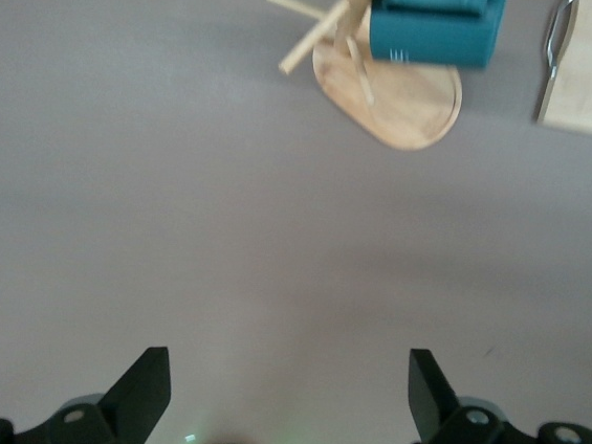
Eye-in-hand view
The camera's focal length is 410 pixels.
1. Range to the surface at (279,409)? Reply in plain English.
68.3 centimeters from the camera.
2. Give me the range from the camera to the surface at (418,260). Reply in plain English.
Around 60.9 centimeters.
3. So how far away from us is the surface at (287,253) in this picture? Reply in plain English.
I'd say 61.9 centimeters.
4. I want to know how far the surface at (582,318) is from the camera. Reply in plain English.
It's roughly 61.6 centimeters from the lens.
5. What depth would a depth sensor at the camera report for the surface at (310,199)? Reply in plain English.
Looks like 59.7 centimeters.
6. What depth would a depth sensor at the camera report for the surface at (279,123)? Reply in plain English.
About 57.5 centimeters.
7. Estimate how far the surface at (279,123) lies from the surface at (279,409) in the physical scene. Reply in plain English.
46.8 centimeters or so.
